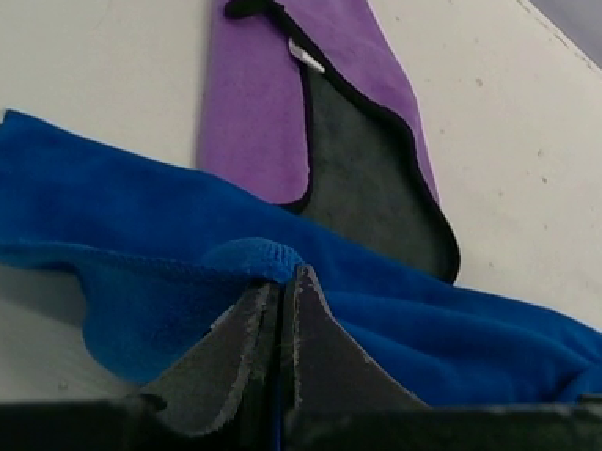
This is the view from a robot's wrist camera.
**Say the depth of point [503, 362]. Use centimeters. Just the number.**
43.6

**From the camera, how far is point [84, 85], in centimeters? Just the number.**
33.6

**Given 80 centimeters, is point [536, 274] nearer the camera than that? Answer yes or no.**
yes

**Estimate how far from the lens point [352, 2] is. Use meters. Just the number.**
0.461

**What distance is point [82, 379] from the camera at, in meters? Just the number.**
0.299

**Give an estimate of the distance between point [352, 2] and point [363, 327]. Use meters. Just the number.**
0.249

